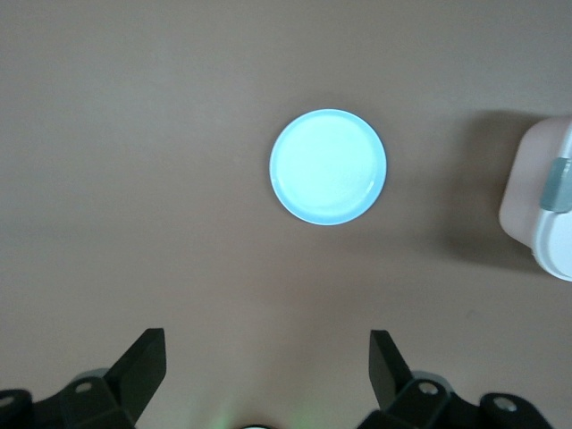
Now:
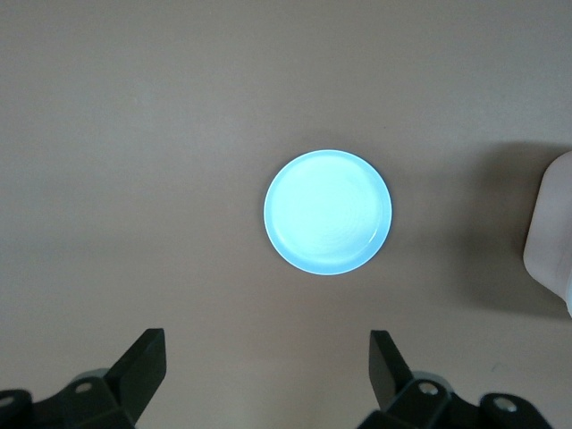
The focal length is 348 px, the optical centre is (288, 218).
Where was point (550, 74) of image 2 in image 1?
[531, 48]
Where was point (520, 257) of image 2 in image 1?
[496, 214]
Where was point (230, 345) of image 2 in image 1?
[233, 290]
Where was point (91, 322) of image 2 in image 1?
[103, 267]
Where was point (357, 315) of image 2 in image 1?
[351, 263]
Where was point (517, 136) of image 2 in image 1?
[499, 103]
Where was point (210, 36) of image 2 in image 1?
out of view
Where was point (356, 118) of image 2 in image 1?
[357, 81]
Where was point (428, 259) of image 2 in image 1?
[416, 214]
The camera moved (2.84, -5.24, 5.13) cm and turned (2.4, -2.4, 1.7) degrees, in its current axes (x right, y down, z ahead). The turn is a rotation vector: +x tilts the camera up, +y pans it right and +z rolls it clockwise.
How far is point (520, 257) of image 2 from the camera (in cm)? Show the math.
Same point in image 1: (496, 214)
Lens distortion: small
Without the rotation = (496, 214) rotated by (-2.4, 2.4, -1.7) degrees = (516, 222)
Shift in y = 222 - 257 = -35 px
Pixels from centre = 222 - 218 = 4 px
Depth = (focal length * move down - pixels from centre * move ahead) / shift = (348 * (-5.24) - 4 * 5.13) / (-35) = (-1823.52 - 20.52) / (-35) = -1844.04 / (-35) = 52.7 cm
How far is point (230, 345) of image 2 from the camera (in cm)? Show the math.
Same point in image 1: (233, 290)
Lens distortion: small
Without the rotation = (233, 290) rotated by (-2.4, 2.4, -1.7) degrees = (250, 306)
Shift in y = 306 - 345 = -39 px
Pixels from centre = 306 - 218 = 88 px
Depth = (focal length * move down - pixels from centre * move ahead) / shift = (348 * (-5.24) - 88 * 5.13) / (-39) = (-1823.52 - 451.44) / (-39) = -2274.96 / (-39) = 58.3 cm
